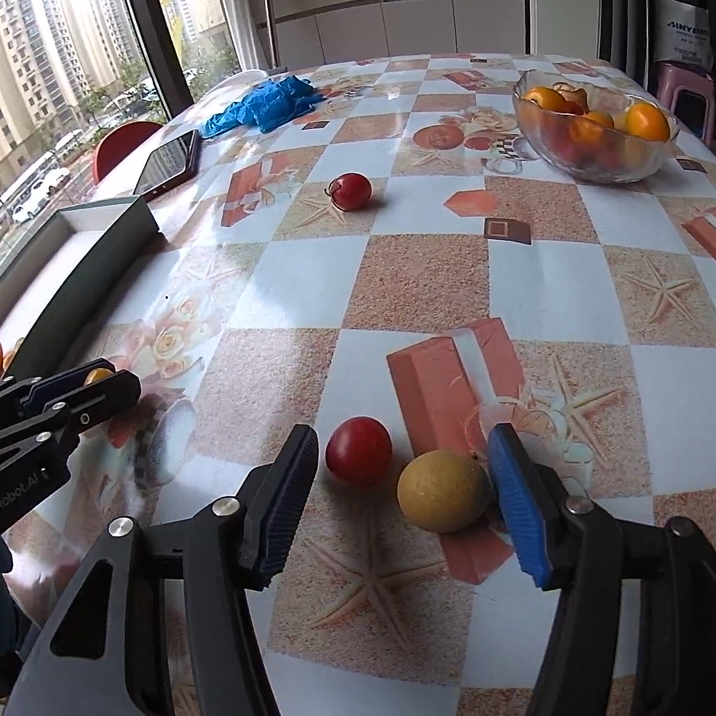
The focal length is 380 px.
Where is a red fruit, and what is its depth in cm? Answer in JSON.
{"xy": [361, 449], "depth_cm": 11.0}
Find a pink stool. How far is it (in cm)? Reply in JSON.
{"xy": [677, 92], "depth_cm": 97.2}
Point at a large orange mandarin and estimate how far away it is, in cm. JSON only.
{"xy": [647, 122], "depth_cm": 18.3}
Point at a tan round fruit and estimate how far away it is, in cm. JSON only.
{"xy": [442, 490], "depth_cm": 9.9}
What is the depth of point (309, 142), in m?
0.300
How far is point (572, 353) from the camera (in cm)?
14.4
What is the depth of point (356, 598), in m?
0.100
